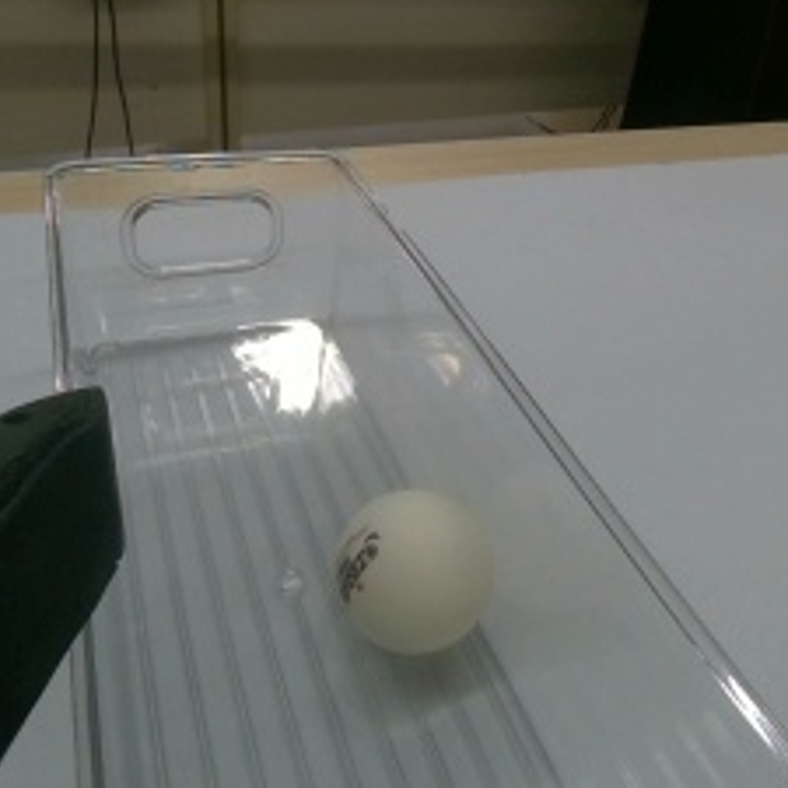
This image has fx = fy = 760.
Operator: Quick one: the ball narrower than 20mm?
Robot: no
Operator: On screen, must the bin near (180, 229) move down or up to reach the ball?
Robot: down
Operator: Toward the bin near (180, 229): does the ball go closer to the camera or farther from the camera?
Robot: farther
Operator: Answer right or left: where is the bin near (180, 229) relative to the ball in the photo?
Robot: left
